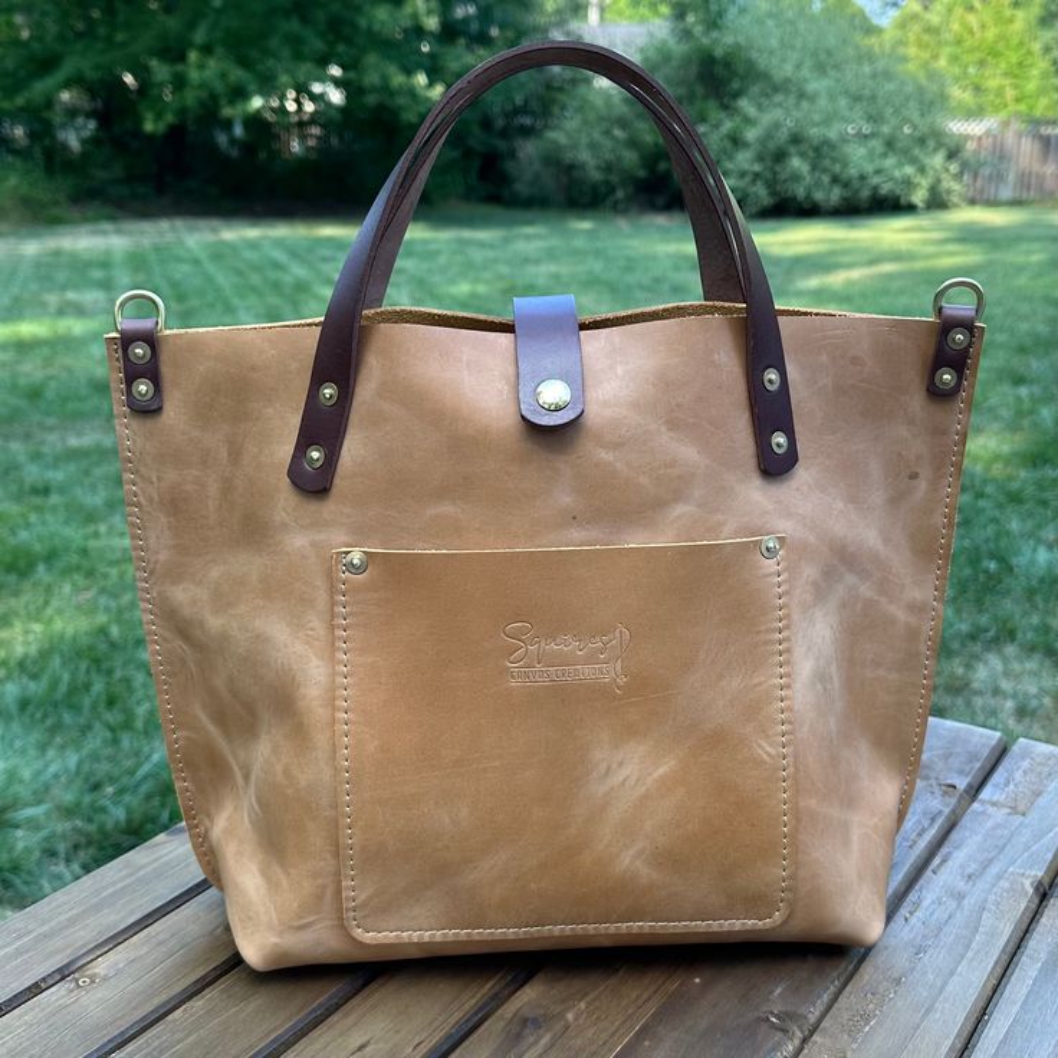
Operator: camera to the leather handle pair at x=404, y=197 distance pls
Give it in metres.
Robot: 0.786 metres
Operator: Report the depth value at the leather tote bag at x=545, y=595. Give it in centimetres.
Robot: 74.5 centimetres
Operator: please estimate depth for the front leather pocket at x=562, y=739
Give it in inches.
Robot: 29.5 inches
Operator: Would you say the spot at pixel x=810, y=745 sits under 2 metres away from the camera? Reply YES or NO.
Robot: YES
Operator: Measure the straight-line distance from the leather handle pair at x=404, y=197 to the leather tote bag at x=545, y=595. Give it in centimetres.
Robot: 18.9 centimetres
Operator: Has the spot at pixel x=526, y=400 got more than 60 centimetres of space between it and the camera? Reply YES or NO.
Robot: YES
